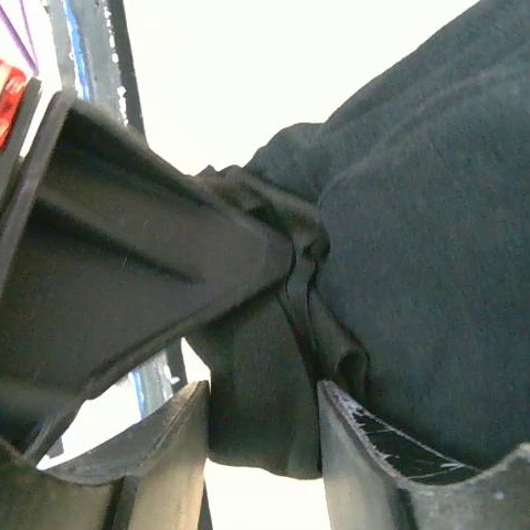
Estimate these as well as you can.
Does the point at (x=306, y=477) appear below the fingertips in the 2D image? Yes.
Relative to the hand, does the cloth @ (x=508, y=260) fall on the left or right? Hmm, right.
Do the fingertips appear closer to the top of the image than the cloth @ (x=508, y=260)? No.
